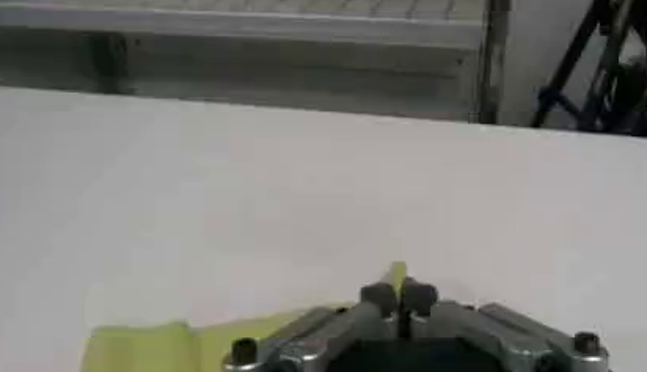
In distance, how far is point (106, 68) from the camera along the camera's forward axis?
1.350 m

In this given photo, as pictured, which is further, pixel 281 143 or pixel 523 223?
pixel 281 143

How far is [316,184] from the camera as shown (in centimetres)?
29.3

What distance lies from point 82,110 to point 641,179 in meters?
0.373

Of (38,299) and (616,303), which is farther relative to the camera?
(38,299)

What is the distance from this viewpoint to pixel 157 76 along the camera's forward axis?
135.4cm

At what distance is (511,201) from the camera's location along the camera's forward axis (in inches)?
10.49

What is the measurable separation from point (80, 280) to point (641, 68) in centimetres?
79.2

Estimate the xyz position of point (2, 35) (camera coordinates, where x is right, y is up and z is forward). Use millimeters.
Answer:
(-612, 290, 1072)

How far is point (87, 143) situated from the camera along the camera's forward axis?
13.88 inches

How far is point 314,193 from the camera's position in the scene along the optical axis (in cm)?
28.6

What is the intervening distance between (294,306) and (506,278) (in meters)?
0.093

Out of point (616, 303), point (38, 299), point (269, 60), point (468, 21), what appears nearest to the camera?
point (616, 303)

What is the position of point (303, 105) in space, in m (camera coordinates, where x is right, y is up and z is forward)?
(-0.043, 0.193, 1.275)

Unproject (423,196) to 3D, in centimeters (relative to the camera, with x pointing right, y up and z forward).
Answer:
(5.4, -0.6, 27.7)

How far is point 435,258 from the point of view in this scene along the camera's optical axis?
0.776 ft

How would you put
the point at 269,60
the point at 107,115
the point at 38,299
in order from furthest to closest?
1. the point at 269,60
2. the point at 107,115
3. the point at 38,299

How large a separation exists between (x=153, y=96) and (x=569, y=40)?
1023mm

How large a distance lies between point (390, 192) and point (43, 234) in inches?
6.95

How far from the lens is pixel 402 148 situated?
0.318 meters

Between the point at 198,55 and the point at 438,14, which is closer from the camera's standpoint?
the point at 438,14

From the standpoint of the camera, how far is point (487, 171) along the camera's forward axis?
29.0 cm

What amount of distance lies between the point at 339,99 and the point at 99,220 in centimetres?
99.1
